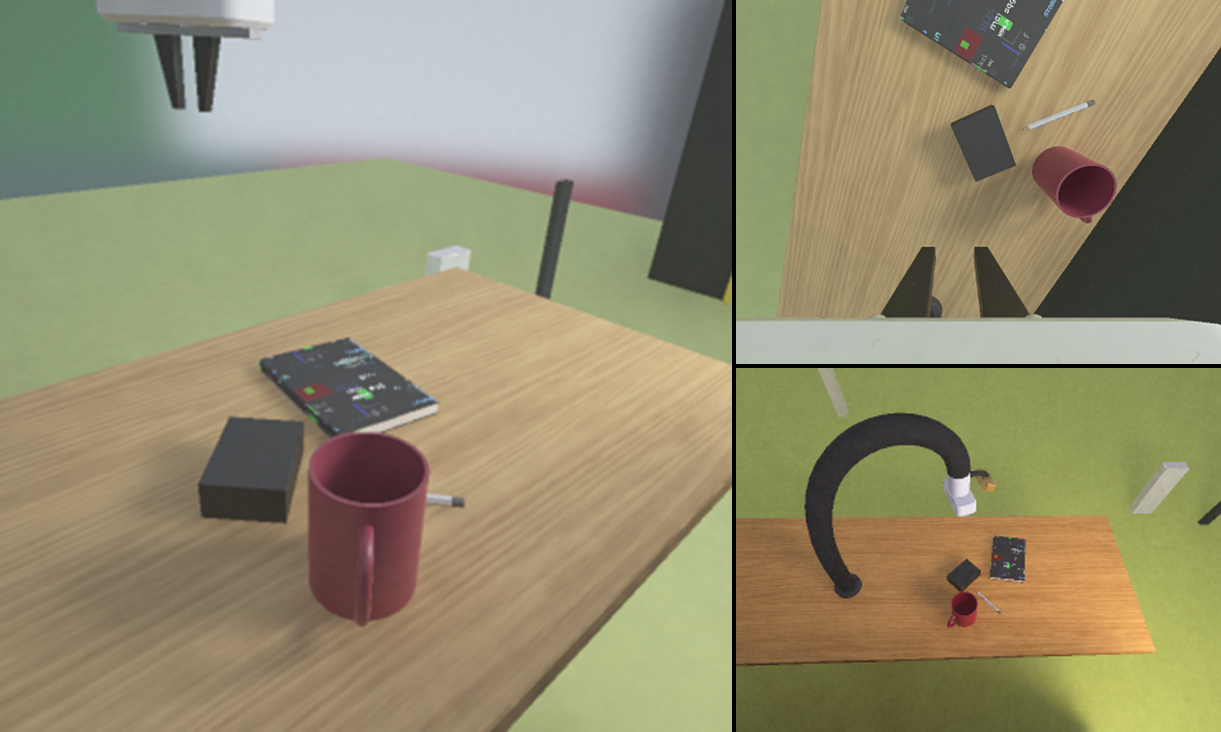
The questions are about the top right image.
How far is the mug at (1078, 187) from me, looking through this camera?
about 41.7 cm

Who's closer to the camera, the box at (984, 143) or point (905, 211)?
the box at (984, 143)

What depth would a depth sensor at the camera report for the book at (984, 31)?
about 33.1 cm

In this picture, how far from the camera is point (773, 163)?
about 107.1 cm

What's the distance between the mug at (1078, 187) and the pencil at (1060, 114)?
about 12.7 cm

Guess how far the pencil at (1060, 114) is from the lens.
about 39.3 cm

